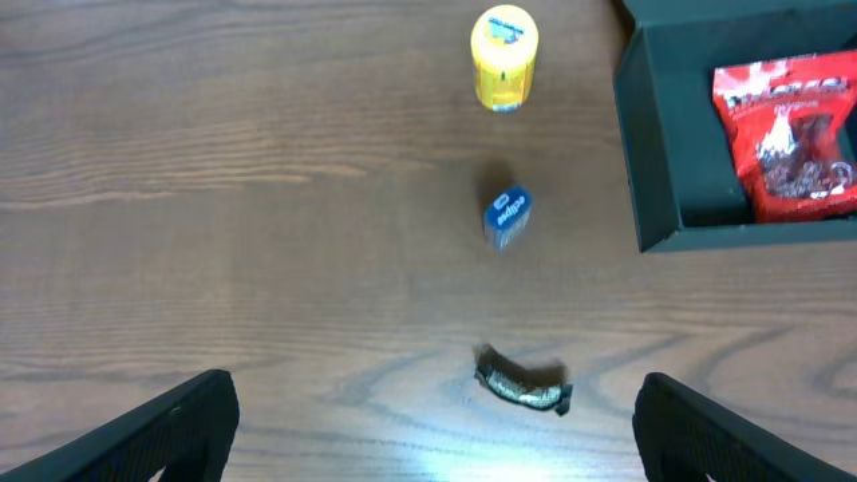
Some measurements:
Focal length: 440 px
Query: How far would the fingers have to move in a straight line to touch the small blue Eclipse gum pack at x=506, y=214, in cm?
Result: roughly 25.8cm
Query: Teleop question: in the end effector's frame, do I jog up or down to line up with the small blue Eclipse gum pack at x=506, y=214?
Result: Move the gripper down.
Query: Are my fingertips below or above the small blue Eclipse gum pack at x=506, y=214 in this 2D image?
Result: The fingertips appear below the small blue Eclipse gum pack at x=506, y=214 in the 2D image.
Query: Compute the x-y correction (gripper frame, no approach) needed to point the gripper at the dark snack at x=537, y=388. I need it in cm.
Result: It's 8.7cm right and 19.3cm down in the gripper's frame.
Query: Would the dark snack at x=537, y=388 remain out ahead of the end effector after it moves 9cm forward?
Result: Yes
